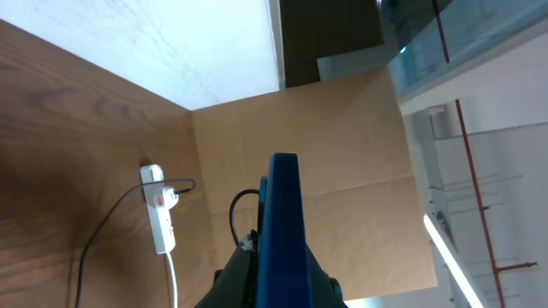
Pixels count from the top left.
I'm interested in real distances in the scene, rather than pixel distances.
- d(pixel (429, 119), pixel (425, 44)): 2.9 ft.
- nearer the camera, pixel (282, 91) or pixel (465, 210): Pixel (282, 91).
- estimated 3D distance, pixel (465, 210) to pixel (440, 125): 3.2 ft.
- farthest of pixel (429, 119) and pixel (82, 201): Pixel (429, 119).
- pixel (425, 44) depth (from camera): 10.5 ft.
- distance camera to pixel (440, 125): 10.3 ft.
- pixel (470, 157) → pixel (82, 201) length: 11.4 ft.
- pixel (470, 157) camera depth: 9.7 ft.
